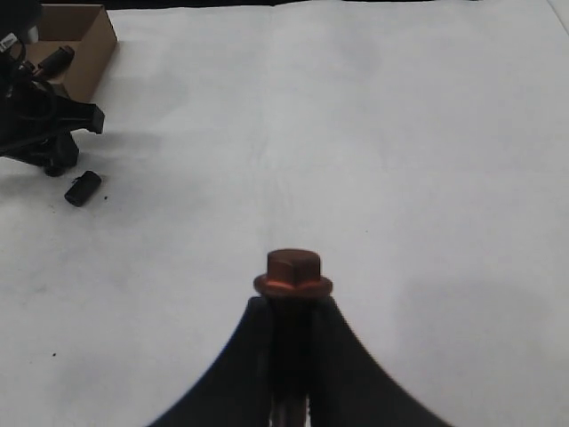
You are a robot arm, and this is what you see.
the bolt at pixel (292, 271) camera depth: 10.2 centimetres
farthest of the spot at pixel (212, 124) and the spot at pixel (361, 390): the spot at pixel (212, 124)
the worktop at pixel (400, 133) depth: 48.1 centimetres
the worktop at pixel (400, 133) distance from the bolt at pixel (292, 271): 40.7 centimetres
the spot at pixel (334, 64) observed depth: 55.2 centimetres
